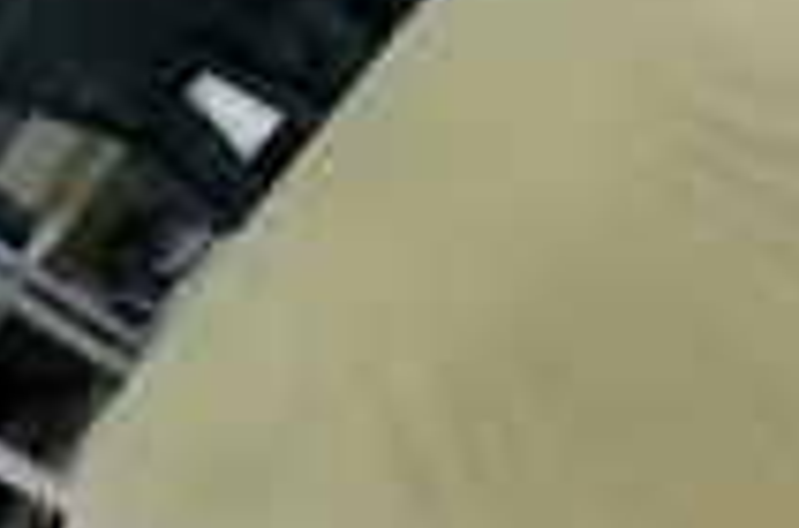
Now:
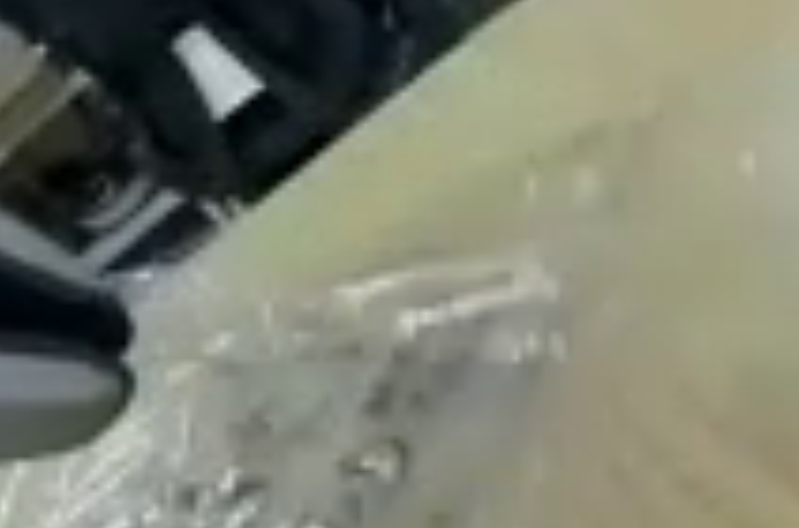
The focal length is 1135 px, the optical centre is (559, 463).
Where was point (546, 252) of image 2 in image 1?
[599, 55]
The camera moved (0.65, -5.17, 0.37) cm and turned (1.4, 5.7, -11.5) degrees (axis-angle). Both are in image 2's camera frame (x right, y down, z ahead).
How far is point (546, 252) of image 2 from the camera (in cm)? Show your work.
In image 1: (599, 55)
Lens distortion: too large to triangulate
Depth ≈ 33.6 cm
